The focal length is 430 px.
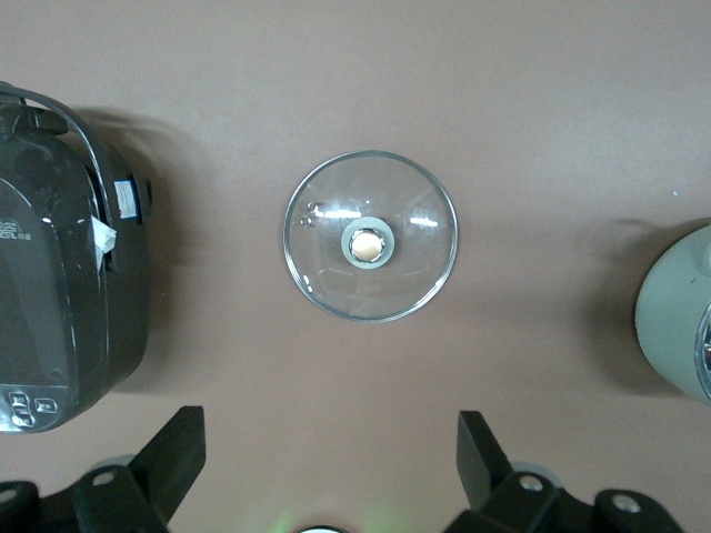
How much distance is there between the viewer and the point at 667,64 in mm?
540

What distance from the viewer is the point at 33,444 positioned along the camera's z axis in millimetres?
701

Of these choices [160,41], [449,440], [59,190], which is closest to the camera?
[59,190]

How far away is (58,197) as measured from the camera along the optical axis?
43.6cm

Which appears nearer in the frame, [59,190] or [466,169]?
[59,190]

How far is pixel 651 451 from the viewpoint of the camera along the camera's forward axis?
653 millimetres

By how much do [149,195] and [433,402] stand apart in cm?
50.8

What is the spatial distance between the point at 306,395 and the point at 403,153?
38.5 cm

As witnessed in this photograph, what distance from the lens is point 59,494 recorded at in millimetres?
108

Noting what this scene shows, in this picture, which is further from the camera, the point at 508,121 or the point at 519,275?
the point at 519,275

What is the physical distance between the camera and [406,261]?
0.61 metres

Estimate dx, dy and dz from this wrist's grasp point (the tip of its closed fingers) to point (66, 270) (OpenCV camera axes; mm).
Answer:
(-290, -63, 273)

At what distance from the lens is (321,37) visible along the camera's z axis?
21.72 inches

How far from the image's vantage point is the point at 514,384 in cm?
64.0

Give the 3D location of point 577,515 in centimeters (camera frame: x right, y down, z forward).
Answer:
(5.2, 5.8, 10.1)

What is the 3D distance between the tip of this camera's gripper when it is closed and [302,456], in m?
0.57

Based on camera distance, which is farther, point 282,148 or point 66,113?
point 282,148

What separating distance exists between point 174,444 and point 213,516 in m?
0.72

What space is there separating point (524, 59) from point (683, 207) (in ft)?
0.96

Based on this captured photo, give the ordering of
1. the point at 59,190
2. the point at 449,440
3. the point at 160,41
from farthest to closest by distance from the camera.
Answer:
the point at 449,440, the point at 160,41, the point at 59,190

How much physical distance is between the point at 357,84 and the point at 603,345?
19.93 inches

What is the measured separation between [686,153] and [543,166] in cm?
18.4

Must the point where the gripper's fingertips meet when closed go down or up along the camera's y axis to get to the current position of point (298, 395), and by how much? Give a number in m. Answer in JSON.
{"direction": "down", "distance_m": 0.129}

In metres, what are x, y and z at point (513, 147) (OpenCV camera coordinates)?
(0.206, -0.165, 0.569)

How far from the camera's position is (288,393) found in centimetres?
66.1

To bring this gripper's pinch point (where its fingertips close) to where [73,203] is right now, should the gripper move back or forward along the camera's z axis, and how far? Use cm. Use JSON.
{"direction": "forward", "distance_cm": 28.3}

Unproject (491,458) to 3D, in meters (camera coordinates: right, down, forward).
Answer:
(0.037, 0.052, 0.119)
